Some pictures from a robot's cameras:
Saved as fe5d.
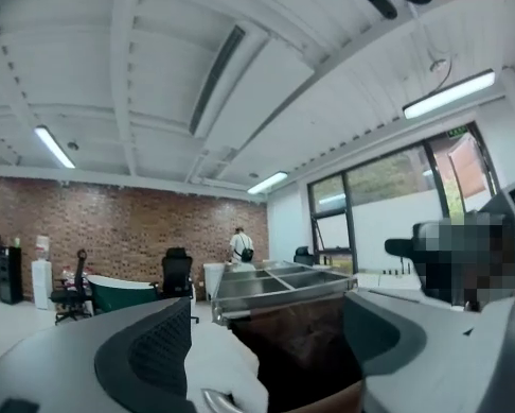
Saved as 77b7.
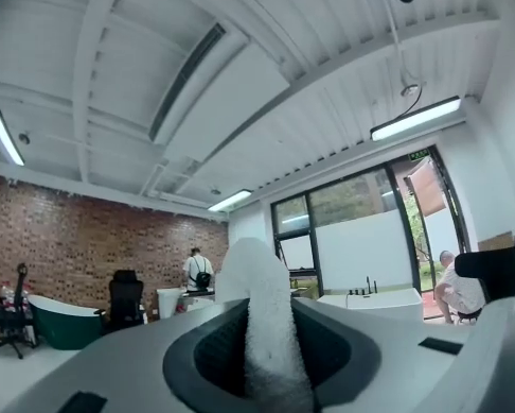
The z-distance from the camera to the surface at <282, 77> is 109 cm.
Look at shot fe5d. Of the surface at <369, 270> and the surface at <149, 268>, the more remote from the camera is the surface at <149, 268>.
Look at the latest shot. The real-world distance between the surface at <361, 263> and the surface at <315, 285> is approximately 97 cm.
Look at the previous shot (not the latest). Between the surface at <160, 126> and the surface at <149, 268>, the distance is 271 cm.
